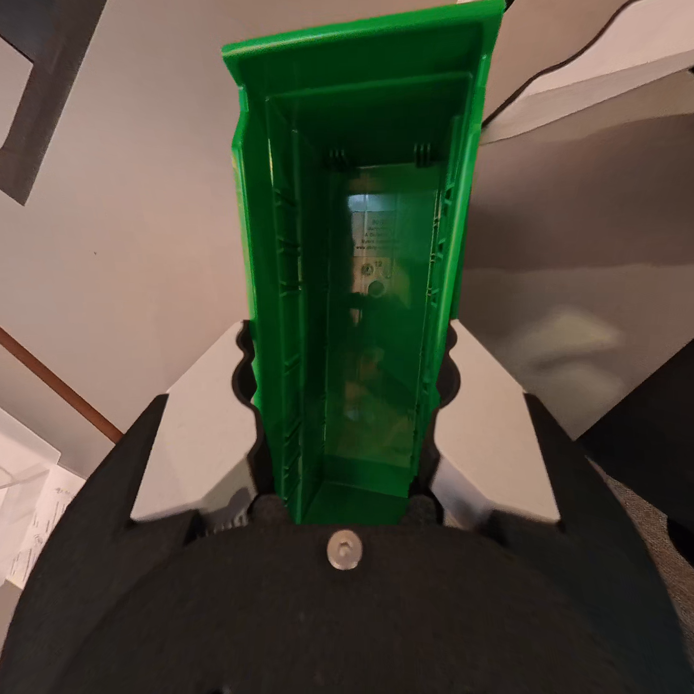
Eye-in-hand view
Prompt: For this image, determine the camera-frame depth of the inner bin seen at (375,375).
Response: The estimated depth of the inner bin seen at (375,375) from the camera is 8.7 inches.

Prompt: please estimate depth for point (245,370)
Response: Relative to the camera, point (245,370) sits at a depth of 4.0 inches.

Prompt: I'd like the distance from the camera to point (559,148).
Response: The camera sees point (559,148) at a depth of 8.8 inches.

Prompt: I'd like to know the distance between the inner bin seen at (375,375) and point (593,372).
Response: Taking depth into account, the inner bin seen at (375,375) and point (593,372) are 7.3 inches apart.

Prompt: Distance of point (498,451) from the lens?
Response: Relative to the camera, point (498,451) sits at a depth of 2.7 inches.

